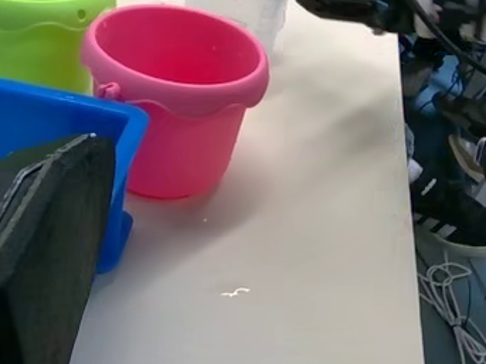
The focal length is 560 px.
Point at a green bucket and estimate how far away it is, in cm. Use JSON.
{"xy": [20, 2], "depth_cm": 32.4}
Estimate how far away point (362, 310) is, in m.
0.308
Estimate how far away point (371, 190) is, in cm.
39.9
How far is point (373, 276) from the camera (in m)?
0.332
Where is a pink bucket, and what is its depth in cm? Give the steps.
Position in the image: (180, 63)
Edges: (155, 6), (218, 182)
Apparent size = sqrt((218 - 155)**2 + (182 - 6)**2) = 187 px
True size ~ 12.2 cm
Distance = focal length * true size / apparent size = 560 * 12.2 / 187 = 36.5 cm
